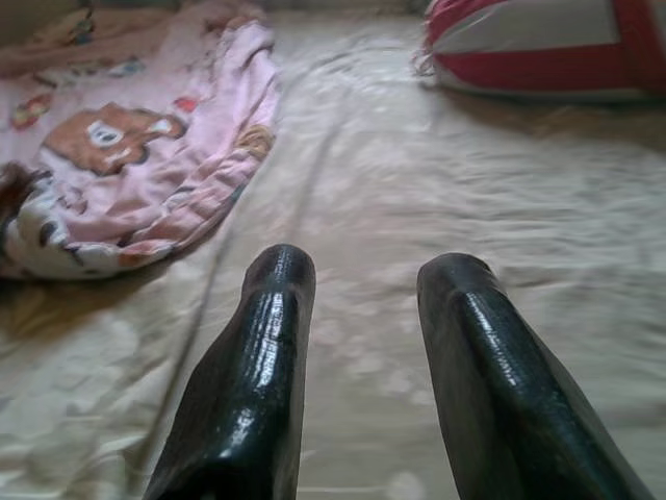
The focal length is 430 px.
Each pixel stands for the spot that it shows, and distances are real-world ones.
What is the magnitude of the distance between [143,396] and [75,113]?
581mm

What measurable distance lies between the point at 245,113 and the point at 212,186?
0.698ft

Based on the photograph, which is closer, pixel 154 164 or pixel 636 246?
pixel 636 246

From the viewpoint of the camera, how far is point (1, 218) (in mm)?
379

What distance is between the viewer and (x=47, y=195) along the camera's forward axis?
1.302 feet

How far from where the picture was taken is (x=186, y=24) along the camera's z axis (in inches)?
38.41

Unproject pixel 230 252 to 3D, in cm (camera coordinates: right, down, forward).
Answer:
(-10.8, 0.1, 43.8)

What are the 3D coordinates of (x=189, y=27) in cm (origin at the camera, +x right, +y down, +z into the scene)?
(-33.3, -51.8, 96.4)

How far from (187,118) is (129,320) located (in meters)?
0.398

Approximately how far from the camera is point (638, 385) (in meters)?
0.309

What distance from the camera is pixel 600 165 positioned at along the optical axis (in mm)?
546

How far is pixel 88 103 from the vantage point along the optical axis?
28.33 inches

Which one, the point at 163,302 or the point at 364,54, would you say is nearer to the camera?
the point at 163,302

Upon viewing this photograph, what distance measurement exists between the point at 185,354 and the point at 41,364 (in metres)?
0.119

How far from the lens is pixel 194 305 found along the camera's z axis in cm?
38.3

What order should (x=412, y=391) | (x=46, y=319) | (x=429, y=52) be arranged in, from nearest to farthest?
(x=412, y=391) < (x=46, y=319) < (x=429, y=52)

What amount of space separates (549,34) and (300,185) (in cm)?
43.3

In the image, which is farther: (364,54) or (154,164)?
(364,54)

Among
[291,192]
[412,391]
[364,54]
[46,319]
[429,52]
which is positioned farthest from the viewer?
[364,54]

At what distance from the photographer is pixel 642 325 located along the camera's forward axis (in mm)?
348

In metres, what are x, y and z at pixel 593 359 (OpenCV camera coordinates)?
(0.204, 0.085, 0.327)

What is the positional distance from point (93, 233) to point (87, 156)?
0.231 m

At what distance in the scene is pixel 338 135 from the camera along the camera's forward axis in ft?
2.083
